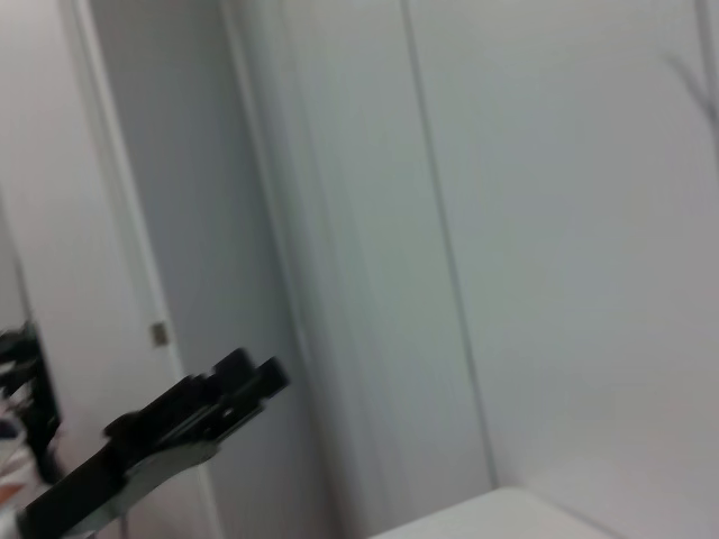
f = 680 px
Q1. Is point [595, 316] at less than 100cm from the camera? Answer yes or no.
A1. Yes

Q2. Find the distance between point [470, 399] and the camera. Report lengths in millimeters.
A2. Roughly 786mm

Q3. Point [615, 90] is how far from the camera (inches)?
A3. Roughly 19.4in

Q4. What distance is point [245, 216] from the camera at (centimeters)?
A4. Roughly 116.6cm

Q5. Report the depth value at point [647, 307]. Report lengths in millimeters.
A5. Roughly 510mm

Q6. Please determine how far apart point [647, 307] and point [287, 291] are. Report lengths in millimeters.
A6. Roughly 792mm

